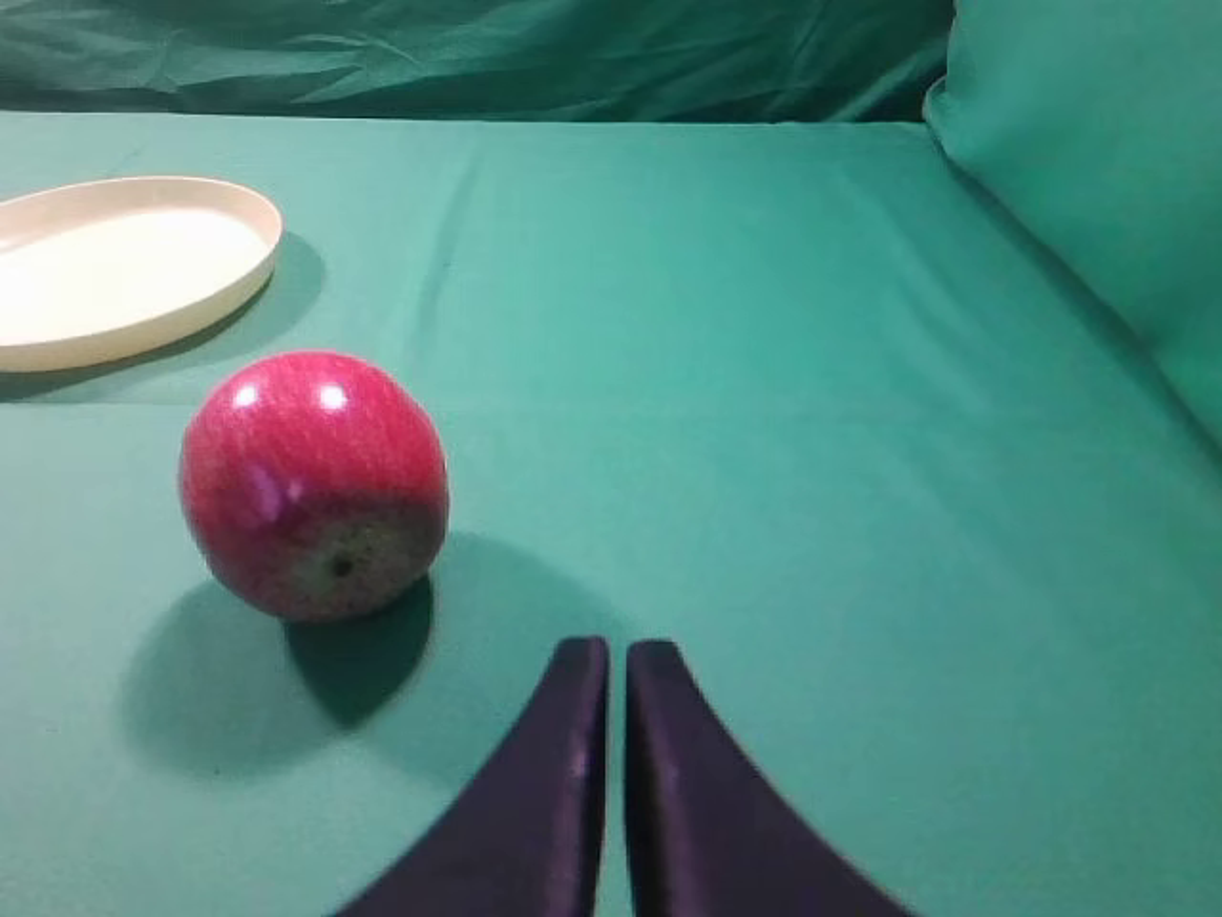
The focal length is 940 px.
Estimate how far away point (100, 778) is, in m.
0.266
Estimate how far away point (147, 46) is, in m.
0.703
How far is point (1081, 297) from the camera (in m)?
0.466
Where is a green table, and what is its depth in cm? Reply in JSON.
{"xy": [764, 423], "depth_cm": 39.1}
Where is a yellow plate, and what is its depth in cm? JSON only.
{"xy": [115, 270], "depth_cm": 49.9}
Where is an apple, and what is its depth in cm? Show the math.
Pixel: (312, 486)
Edge pixels: (314, 352), (314, 621)
Span in the image = 621 - 352 = 269 px
Real span ~ 8.1 cm
Distance = focal length * real span / span in the image = 940 * 8.1 / 269 = 28.3 cm
